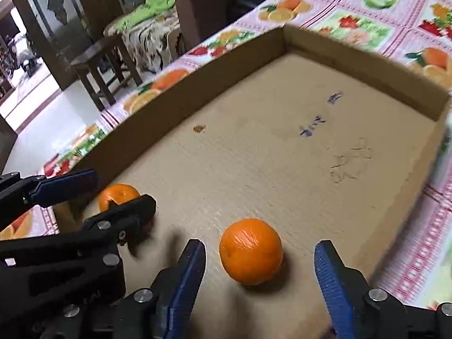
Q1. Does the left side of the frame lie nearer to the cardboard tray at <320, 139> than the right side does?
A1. no

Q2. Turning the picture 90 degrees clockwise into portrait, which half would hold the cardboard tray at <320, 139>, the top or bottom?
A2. bottom

